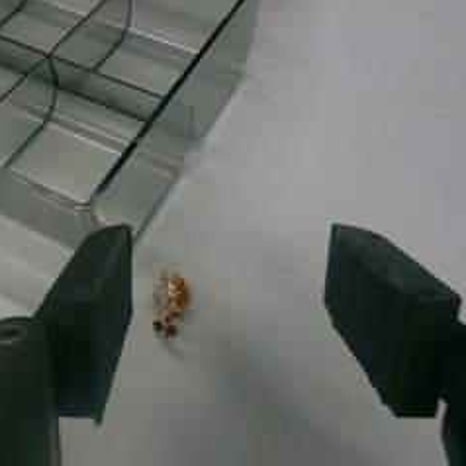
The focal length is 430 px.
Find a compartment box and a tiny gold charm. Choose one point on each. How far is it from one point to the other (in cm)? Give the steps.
Compartment box: at (38, 98), depth ≈ 17.1 cm
Tiny gold charm: at (173, 294), depth ≈ 13.5 cm
Difference across the image ≈ 9.2 cm
Depth difference = 17.1 - 13.5 = 3.6 cm
Straight-line distance = √(difference across the image² + depth difference²) = √(9.2² + 3.6²) = 9.9 cm
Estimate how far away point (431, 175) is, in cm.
17.1
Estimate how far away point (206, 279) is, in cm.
14.6
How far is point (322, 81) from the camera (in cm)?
19.6
